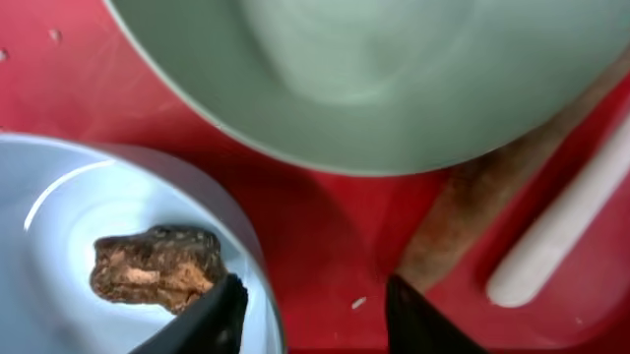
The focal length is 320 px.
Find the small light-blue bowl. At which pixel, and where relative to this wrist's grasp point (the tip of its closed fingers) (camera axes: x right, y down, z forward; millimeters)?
(59, 226), offset (-93, -16, 21)

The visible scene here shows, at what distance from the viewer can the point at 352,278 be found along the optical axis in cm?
14.0

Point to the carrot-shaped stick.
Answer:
(463,212)

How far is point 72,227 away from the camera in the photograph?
11.7 cm

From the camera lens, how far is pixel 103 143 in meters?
0.12

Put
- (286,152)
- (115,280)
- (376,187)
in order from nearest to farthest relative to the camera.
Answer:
(286,152) < (115,280) < (376,187)

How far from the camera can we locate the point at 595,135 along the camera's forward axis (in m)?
0.12

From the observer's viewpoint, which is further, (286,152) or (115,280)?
(115,280)

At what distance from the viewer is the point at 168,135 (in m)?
0.12

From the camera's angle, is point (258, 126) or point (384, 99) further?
point (384, 99)

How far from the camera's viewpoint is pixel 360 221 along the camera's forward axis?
13.2 centimetres

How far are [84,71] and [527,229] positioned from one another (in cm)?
18.3

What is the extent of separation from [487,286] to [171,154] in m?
0.14

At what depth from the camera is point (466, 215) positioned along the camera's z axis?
0.388 ft

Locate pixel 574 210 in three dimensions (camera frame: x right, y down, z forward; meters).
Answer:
(0.103, 0.013, 0.126)

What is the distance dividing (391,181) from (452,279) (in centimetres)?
5.6

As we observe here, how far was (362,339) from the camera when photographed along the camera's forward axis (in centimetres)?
14.9

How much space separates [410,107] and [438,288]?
8.4 centimetres

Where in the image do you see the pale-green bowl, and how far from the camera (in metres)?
[374,80], 0.117 metres

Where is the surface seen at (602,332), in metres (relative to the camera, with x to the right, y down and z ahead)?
(0.140, 0.075, 0.154)
